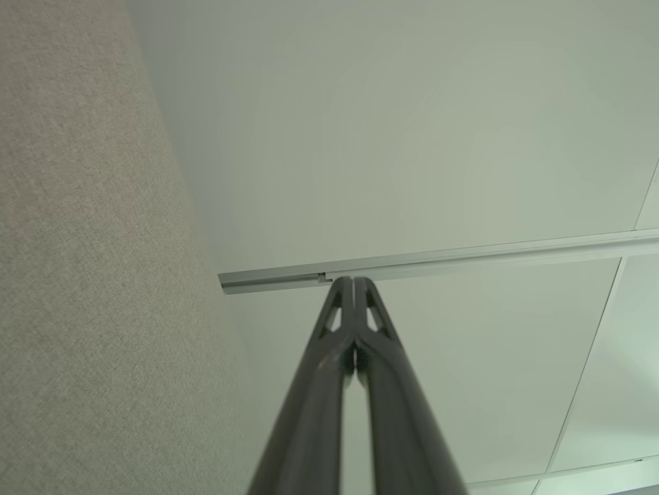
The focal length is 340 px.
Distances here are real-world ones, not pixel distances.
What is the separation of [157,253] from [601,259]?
1025 millimetres

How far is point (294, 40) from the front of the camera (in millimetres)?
616

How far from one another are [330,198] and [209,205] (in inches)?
10.33

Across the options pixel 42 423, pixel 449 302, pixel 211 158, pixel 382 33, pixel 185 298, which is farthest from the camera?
pixel 449 302

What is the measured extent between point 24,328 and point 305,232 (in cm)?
62.2

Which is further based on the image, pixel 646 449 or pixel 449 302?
pixel 646 449

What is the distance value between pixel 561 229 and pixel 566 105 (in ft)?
0.972

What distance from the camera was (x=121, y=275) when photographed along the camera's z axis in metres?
0.262

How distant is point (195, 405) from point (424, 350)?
2.504 ft

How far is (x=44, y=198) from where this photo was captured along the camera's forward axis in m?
0.205

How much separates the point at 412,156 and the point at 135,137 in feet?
1.738

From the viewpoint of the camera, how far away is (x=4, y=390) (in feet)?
0.536

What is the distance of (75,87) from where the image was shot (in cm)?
24.6

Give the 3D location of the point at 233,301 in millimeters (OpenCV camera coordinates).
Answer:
(-242, 138, 880)

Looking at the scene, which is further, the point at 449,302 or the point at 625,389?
the point at 625,389

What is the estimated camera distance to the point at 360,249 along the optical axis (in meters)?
0.809

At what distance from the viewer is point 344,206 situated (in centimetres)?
75.8

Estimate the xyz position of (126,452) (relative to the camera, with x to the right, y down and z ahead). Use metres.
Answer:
(-0.140, 0.142, 0.235)

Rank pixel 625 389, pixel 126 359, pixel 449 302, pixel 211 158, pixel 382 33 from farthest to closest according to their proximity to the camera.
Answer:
pixel 625 389, pixel 449 302, pixel 211 158, pixel 382 33, pixel 126 359

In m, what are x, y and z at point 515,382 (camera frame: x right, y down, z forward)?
(0.616, 0.445, 1.030)

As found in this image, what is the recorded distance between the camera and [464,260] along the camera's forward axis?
0.830 m

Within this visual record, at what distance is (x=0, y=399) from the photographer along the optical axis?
160 millimetres

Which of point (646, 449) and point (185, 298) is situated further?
point (646, 449)
